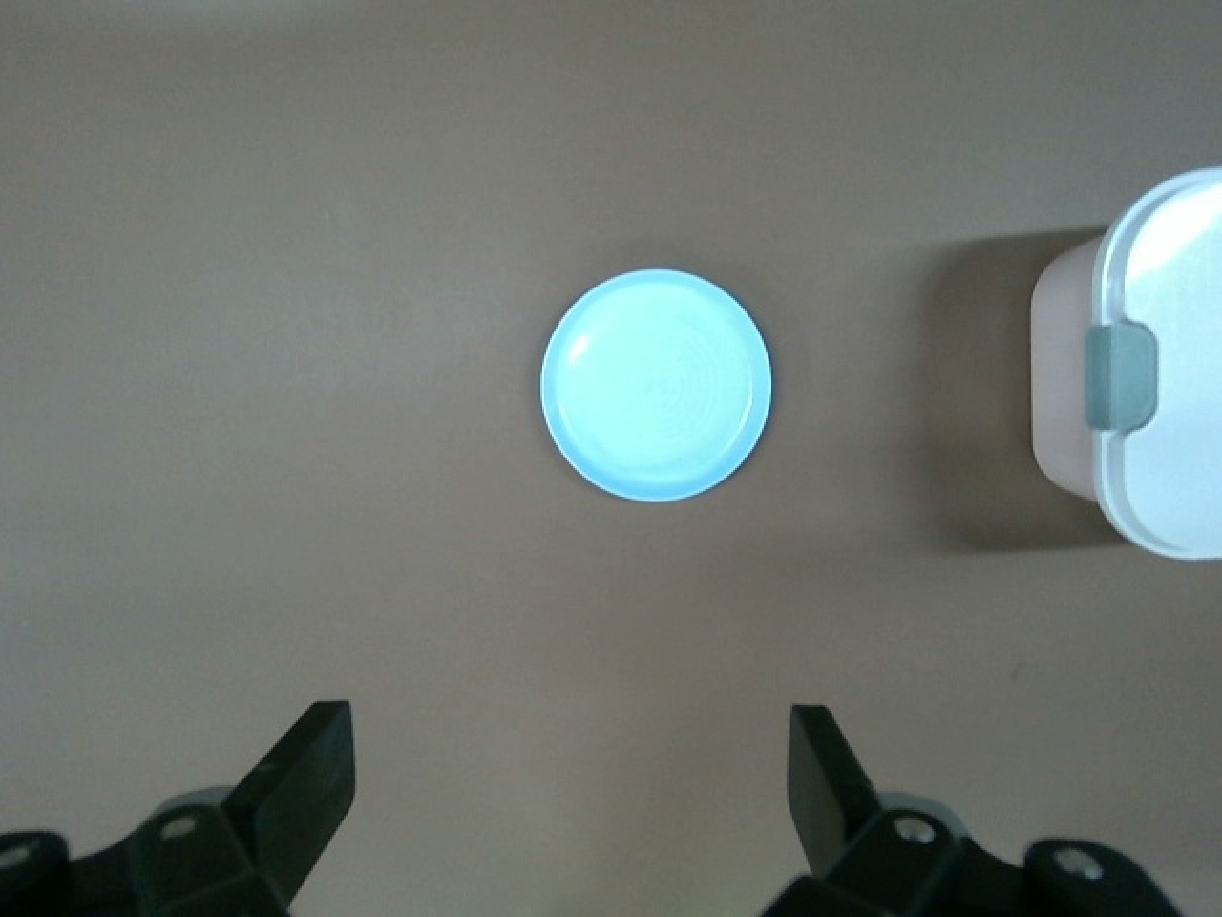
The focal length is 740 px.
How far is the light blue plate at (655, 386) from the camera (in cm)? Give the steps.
Real size ≈ 18.7 cm
Opposite edges: (655, 270), (655, 501)
Size in pixels = 501 − 270 = 231 px
Distance from the camera = focal length × real size ÷ size in pixels = 740 × 18.7 ÷ 231 = 59.9 cm
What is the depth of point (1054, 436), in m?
0.557
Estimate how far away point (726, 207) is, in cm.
59.6
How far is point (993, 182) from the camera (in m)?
0.585
